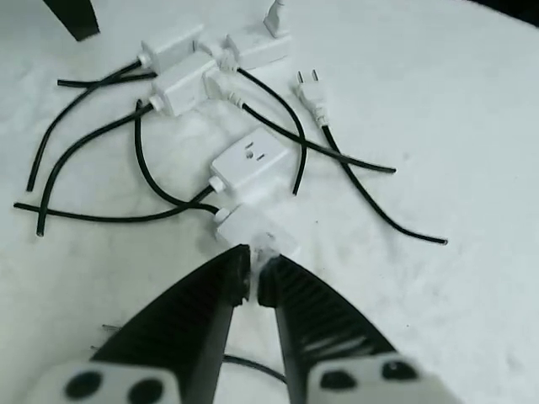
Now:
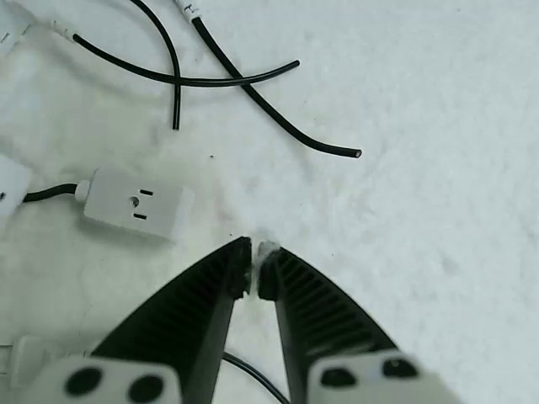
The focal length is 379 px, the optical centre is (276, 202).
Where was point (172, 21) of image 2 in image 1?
[305, 122]
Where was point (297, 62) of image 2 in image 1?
[394, 170]
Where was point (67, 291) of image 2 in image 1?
hidden
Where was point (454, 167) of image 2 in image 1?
[517, 280]
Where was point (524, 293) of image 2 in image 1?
out of view
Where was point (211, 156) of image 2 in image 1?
[316, 221]
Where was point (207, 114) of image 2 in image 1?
[319, 190]
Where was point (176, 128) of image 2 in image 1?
[295, 192]
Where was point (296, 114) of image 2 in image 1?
[389, 206]
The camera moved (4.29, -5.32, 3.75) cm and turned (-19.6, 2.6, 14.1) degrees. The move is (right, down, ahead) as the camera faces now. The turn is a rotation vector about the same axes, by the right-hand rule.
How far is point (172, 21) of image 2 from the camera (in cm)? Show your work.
Match in image 1: (305, 122)
Lens distortion: small
Corrected for the turn = (305, 122) rotated by (19.6, -2.6, -14.1) degrees = (250, -32)
Shift in x = 250 − 172 = 78 px
Pixels from centre = 250 − 276 = -26 px
Depth = (focal length × move right − pixels from centre × move ahead) ÷ shift = (379 × 4.29 − (-26) × 3.75) ÷ 78 = (1625.91 − (-97.5)) ÷ 78 = 1723.41 ÷ 78 = 22.1 cm
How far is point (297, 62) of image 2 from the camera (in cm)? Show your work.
Match in image 1: (394, 170)
Lens distortion: small
Corrected for the turn = (394, 170) rotated by (19.6, -2.6, -14.1) degrees = (358, 3)
Shift in x = 358 − 297 = 61 px
Pixels from centre = 358 − 276 = 82 px
Depth = (focal length × move right − pixels from centre × move ahead) ÷ shift = (379 × 4.29 − 82 × 3.75) ÷ 61 = (1625.91 − 307.5) ÷ 61 = 1318.41 ÷ 61 = 21.6 cm
